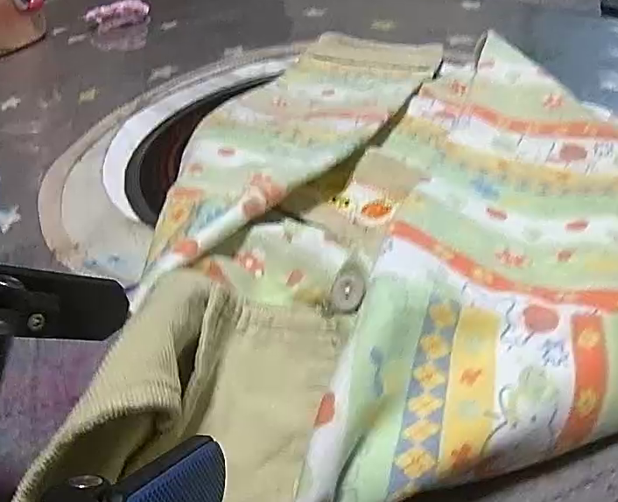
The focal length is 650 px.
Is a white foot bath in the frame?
no
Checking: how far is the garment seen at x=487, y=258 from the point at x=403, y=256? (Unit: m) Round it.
0.04 metres
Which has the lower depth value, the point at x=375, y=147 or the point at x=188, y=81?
the point at x=375, y=147
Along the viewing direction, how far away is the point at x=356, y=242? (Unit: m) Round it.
0.27 metres
